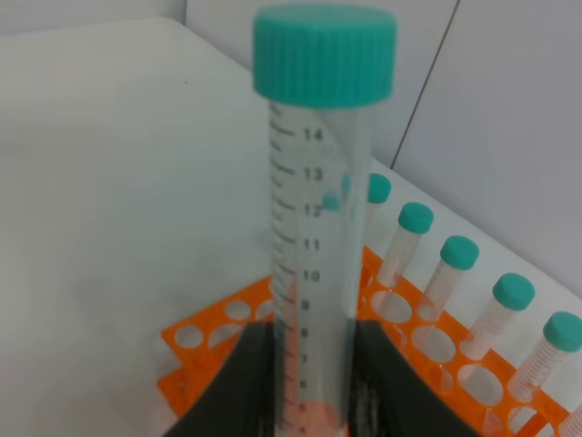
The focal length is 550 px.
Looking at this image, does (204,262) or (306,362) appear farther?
(204,262)

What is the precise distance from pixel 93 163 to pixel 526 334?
0.407 meters

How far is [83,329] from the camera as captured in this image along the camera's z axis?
0.376 meters

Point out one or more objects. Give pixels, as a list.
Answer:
- test tube [318,228]

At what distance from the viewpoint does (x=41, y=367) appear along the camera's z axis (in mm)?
348

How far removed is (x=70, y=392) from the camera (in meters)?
0.088

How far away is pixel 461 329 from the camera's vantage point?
37.4cm

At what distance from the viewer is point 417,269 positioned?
501mm

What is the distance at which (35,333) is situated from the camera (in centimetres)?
36.4

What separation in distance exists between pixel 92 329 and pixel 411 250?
221mm

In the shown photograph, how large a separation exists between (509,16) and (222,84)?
34.2cm

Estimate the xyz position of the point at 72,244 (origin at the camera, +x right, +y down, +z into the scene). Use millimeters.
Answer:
(-169, 19, 428)

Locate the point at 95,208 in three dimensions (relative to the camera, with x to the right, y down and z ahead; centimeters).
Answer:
(-16.4, -0.9, 46.3)

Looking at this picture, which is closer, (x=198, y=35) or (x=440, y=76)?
(x=440, y=76)

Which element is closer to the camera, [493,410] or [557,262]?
[493,410]

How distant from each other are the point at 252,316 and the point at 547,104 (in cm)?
30.6

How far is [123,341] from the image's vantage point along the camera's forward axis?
0.105m

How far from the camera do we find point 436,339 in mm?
386
